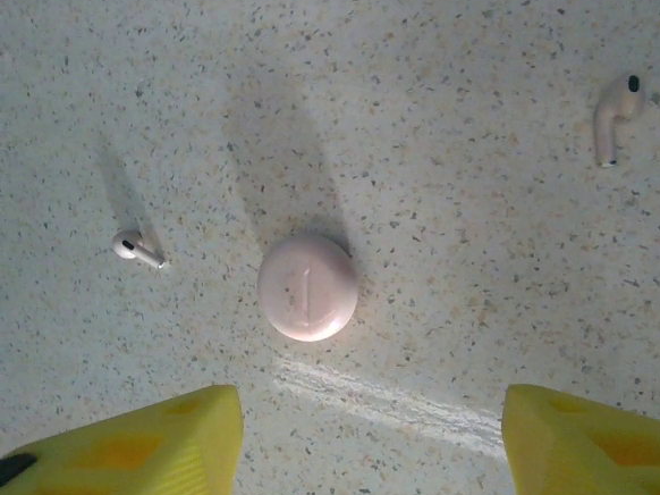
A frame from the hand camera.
Which of these is nearer to the robot's fingertips: the pale stubby earbud located at column 615, row 112 or the white earbud located at column 140, row 249?
The nearer one: the pale stubby earbud.
How far does the arm still need to advance before the fingertips are even with the closed pink round disc located at column 307, row 287?
Estimated 98mm.
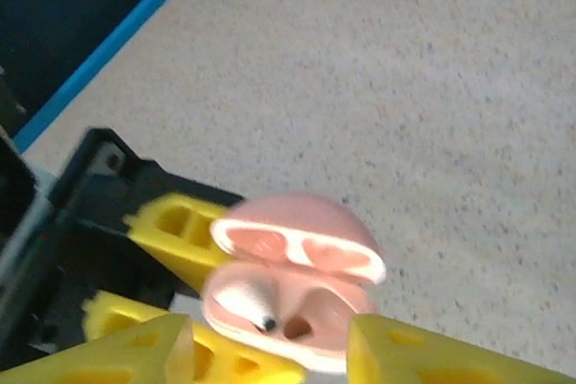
How far does the arm still need to advance before the fingertips are even with the case located at column 292, row 290?
Estimated 35mm.
